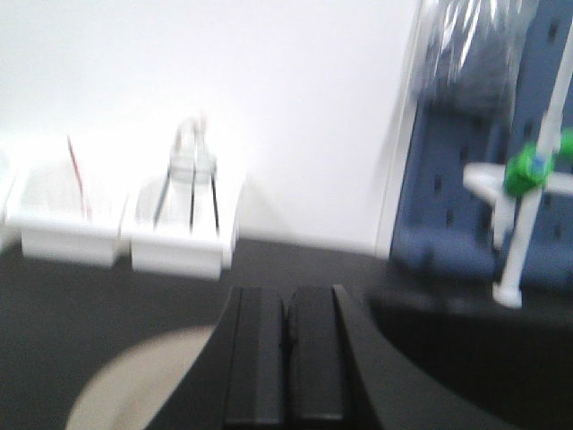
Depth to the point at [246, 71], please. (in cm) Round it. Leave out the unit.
80

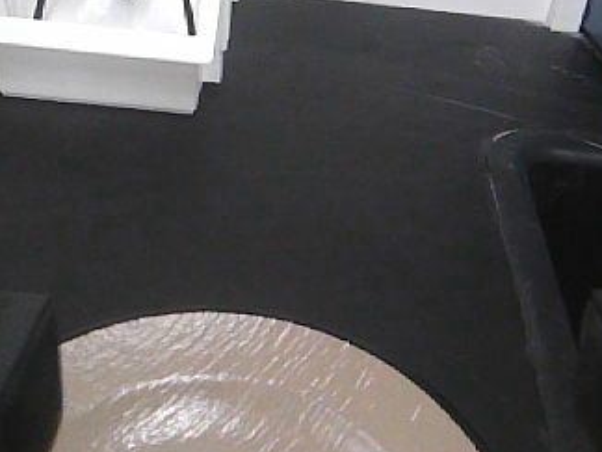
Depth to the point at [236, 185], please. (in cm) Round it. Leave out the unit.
56

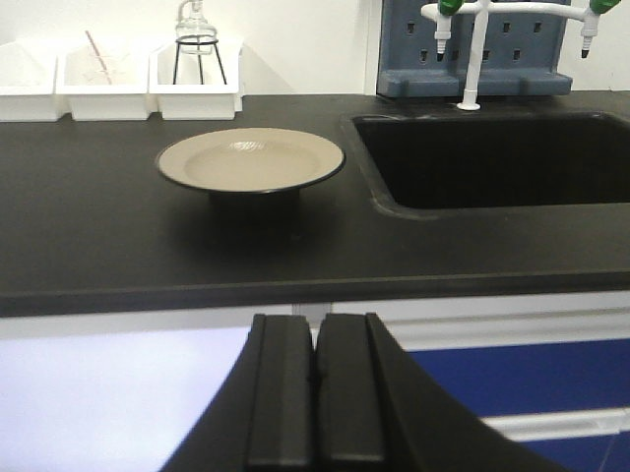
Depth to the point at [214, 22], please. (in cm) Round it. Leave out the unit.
103

